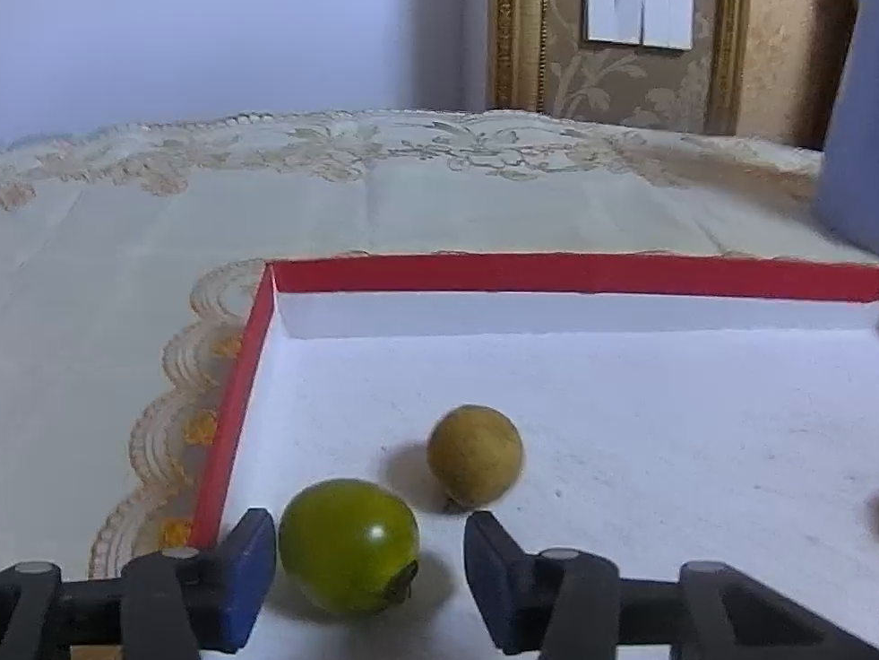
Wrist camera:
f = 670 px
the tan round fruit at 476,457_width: 2.7 centimeters
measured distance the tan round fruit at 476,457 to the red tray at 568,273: 11.1 centimeters
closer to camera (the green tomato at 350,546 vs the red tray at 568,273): the green tomato
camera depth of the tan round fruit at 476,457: 17.9 centimeters
